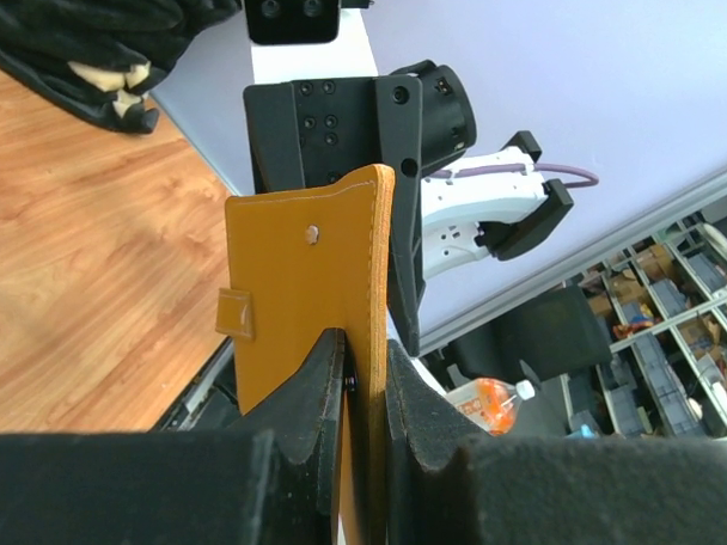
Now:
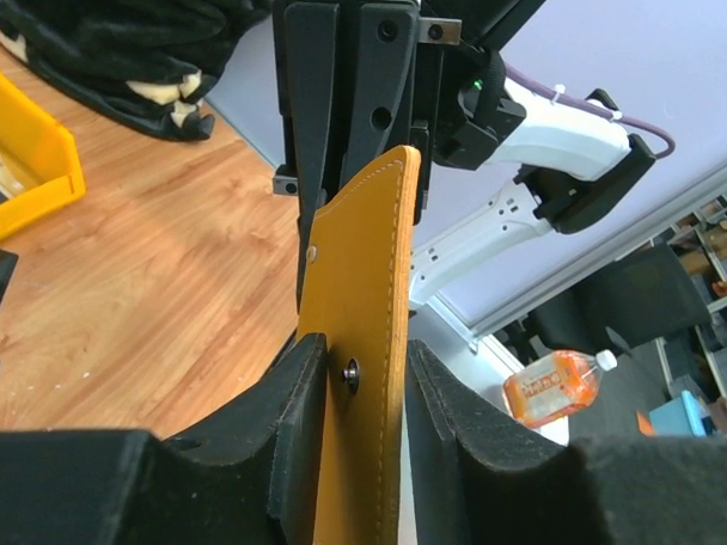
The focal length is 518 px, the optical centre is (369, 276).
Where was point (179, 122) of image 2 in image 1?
[121, 112]
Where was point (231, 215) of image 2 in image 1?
[167, 215]
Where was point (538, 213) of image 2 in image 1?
[479, 240]
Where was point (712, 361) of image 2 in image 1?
[608, 399]
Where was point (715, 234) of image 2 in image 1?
[618, 281]
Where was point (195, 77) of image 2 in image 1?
[144, 68]
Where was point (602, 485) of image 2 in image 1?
on the gripper
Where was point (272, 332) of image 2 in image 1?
[201, 340]
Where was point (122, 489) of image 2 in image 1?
on the gripper
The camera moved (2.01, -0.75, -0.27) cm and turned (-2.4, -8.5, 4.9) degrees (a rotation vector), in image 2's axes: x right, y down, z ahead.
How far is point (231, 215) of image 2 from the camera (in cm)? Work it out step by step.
In image 1: (167, 215)
Lens distortion: small
With the camera's turn undone = (167, 215) rotated by (2.4, 8.5, -4.9) degrees = (245, 210)
Shift in x = 245 - 231 = 14 px
Pixels from centre = 245 - 369 = -124 px
Depth = (focal length · move right - pixels from centre · move ahead) / shift = (518 · 2.01 - (-124) · (-0.27)) / 14 = (1041.18 - 33.48) / 14 = 1007.7 / 14 = 72.0 cm
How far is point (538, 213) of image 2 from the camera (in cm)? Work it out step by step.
In image 1: (479, 240)
Lens distortion: small
With the camera's turn undone = (479, 240) rotated by (2.4, 8.5, -4.9) degrees = (558, 203)
Shift in x = 558 - 538 = 20 px
Pixels from centre = 558 - 369 = 189 px
Depth = (focal length · move right - pixels from centre · move ahead) / shift = (518 · 2.01 - 189 · (-0.27)) / 20 = (1041.18 - (-51.03)) / 20 = 1092.21 / 20 = 54.6 cm
